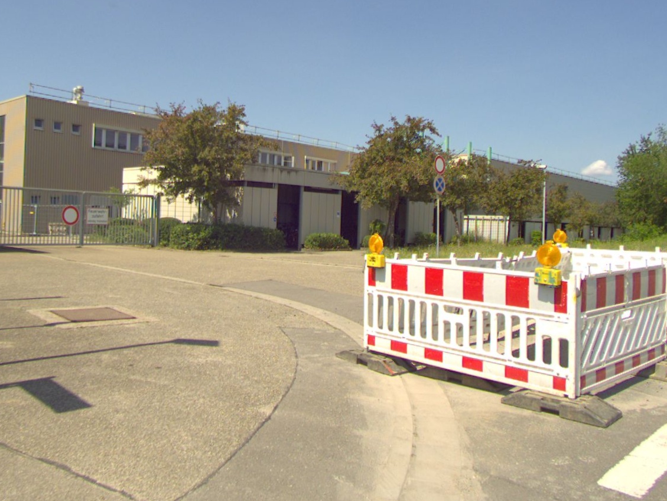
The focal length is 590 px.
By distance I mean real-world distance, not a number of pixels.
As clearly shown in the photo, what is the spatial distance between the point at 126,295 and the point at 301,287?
12.3 feet

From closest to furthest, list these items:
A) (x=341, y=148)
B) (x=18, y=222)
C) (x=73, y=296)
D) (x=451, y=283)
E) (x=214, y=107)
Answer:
(x=451, y=283)
(x=73, y=296)
(x=18, y=222)
(x=214, y=107)
(x=341, y=148)

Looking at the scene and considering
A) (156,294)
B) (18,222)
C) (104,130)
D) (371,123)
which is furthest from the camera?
(104,130)

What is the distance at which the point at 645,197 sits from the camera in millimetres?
42049

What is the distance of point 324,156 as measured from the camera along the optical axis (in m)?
60.6

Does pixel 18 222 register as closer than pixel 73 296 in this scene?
No

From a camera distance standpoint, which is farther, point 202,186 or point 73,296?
point 202,186

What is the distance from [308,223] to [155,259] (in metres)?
12.4

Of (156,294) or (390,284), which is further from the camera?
(156,294)

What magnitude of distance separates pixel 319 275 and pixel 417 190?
15.2 meters

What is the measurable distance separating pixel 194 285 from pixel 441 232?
27.6 meters

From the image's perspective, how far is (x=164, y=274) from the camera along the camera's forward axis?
1309 centimetres

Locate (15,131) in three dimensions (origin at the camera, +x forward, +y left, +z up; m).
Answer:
(36.35, 21.31, 7.65)

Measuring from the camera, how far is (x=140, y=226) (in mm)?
23589

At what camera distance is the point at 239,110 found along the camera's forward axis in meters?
22.3

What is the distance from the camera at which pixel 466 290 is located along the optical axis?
569 centimetres

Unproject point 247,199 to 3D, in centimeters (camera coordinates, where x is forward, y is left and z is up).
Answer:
(2477, 369, 207)

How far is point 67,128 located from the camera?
37926mm

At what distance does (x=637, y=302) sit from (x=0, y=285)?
917cm

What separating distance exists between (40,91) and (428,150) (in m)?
27.0

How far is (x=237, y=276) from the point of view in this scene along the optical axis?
13310 millimetres

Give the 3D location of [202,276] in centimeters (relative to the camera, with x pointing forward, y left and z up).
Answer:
(1308, 295, -57)

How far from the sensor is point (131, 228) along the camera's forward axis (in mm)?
25117
